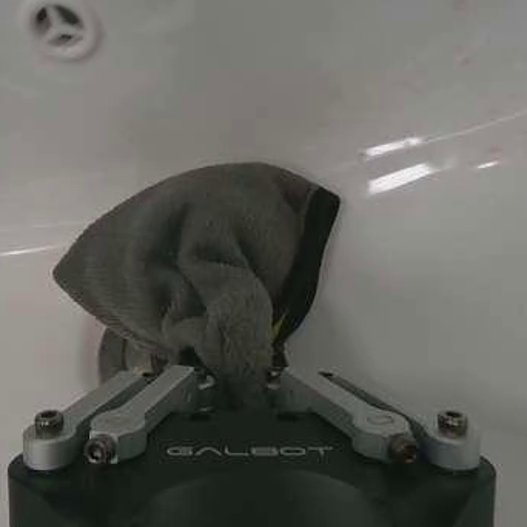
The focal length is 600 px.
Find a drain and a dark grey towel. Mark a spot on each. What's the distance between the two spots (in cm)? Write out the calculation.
Drain: at (63, 28), depth ≈ 22.4 cm
Dark grey towel: at (198, 270), depth ≈ 20.4 cm
Offset in the image plane ≈ 10.2 cm
Depth offset = 22.4 - 20.4 = 2.0 cm
Total distance = √(offset in the image plane² + depth offset²) = √(10.2² + 2.0²) = 10.4 cm
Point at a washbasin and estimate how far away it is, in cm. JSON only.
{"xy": [444, 33], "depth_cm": 20.2}
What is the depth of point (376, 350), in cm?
22.0
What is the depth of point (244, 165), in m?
0.24
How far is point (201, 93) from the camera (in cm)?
23.4
